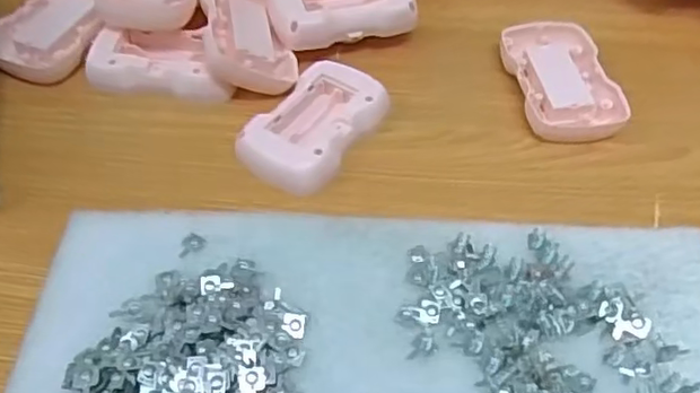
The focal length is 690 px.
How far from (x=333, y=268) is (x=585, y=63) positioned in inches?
8.18

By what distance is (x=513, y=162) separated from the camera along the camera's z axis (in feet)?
1.24

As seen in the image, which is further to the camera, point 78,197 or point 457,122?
point 457,122

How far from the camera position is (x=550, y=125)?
15.22 inches

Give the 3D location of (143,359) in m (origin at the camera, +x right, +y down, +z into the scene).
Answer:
(-0.084, 0.067, 0.281)

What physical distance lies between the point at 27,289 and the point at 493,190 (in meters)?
0.24

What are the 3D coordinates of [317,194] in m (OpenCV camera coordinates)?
(-0.016, -0.001, 0.349)

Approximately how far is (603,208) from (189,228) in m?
0.21

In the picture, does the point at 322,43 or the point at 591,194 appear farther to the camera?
the point at 322,43

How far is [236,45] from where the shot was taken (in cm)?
38.9

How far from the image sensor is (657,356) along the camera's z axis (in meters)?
0.29

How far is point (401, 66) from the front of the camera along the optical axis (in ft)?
1.39

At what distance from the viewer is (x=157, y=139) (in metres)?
0.38

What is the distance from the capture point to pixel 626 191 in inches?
14.46

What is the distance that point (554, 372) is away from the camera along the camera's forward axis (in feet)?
0.93

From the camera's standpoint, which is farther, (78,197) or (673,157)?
(673,157)

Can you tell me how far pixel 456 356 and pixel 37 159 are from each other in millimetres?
237

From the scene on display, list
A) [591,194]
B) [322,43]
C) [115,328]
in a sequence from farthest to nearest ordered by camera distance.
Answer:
[322,43] > [591,194] > [115,328]

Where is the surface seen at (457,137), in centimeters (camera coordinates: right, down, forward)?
(6.0, -3.3, 38.5)

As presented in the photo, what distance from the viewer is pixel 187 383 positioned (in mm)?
276

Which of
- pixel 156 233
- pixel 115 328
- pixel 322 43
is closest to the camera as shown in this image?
pixel 115 328

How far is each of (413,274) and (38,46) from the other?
0.26m

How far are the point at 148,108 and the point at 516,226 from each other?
8.41 inches
